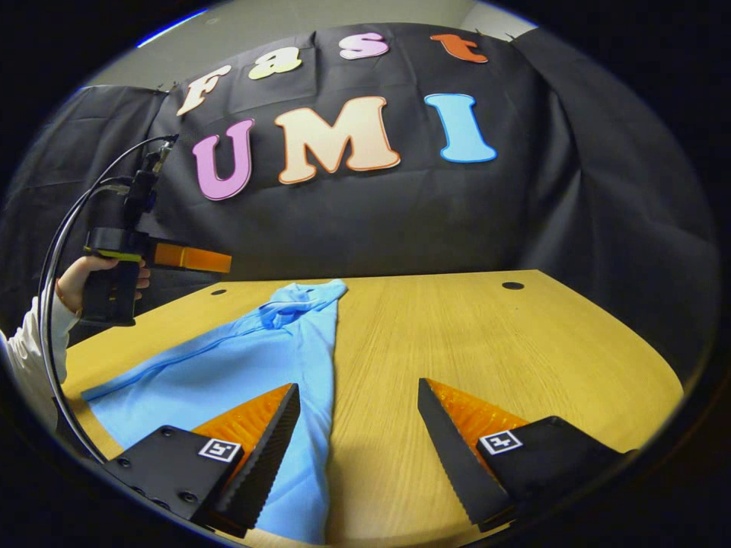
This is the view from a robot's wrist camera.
Tell me the distance from the viewpoint to the bench at 477,342.
The depth is 11.6 inches.
closest to cam between the shirt at 249,365 and the surface at 319,199?
That's the shirt at 249,365.
Hey, which is nearer the camera, the surface at 282,304 or the surface at 309,165?
The surface at 282,304, it seems.
Report the point-to-point distance between the shirt at 249,365 and the bench at 477,342.
Looks like 12.4 inches.
Please report the distance between the lens and the surface at 278,159.
It's about 25.3 inches away.
